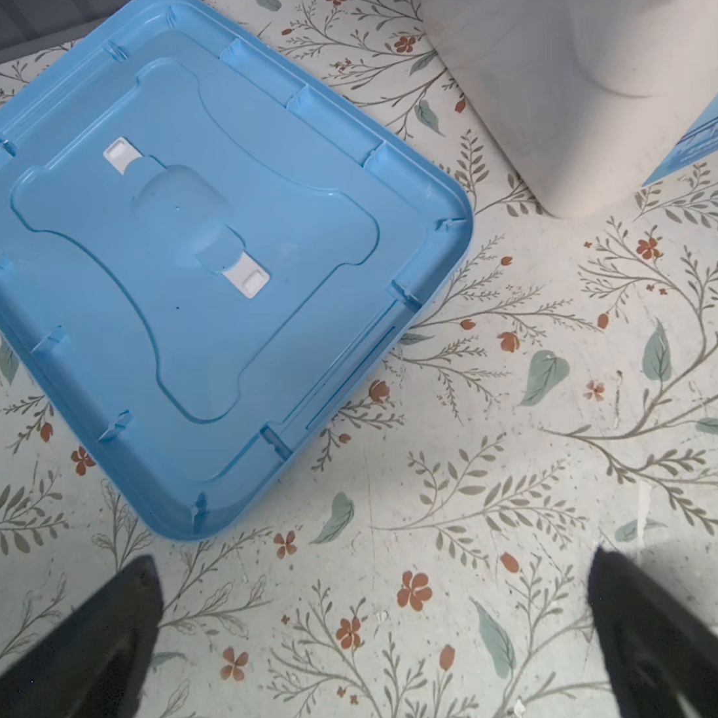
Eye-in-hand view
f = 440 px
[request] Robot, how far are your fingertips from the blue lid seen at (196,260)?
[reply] 23.6 centimeters
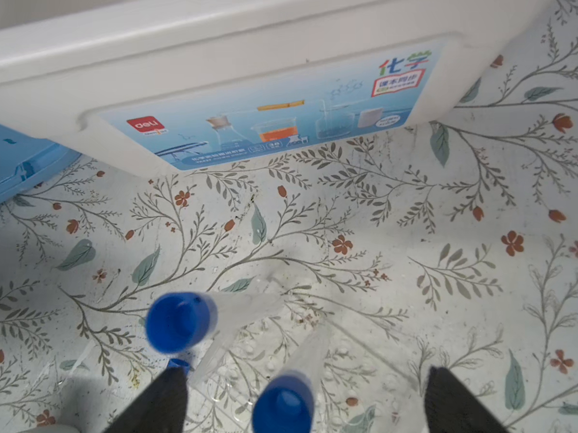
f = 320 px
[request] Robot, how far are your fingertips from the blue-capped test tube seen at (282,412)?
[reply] 1.3 centimeters
